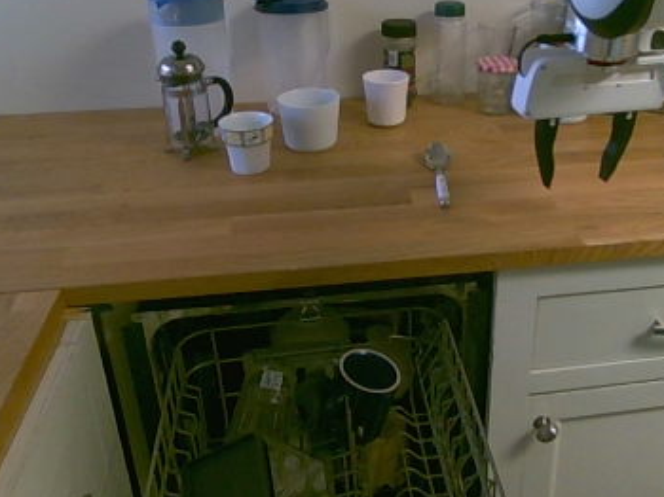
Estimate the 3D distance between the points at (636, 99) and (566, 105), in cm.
9.5
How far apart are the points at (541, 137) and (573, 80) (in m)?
0.080
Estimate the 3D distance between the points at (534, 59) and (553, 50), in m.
0.029
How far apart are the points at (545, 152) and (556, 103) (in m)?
0.067
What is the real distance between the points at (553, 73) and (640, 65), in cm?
11.1
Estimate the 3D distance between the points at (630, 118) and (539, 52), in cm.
16.0
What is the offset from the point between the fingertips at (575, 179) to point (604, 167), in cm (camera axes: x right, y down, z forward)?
3.8, -1.5, 0.8
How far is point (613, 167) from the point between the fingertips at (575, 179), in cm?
5.0
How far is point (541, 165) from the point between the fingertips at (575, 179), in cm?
5.6
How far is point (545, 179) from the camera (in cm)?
93.9
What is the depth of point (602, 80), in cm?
89.1
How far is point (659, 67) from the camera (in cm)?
90.2
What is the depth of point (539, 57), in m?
0.852
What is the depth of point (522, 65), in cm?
86.2
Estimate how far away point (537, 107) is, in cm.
87.6
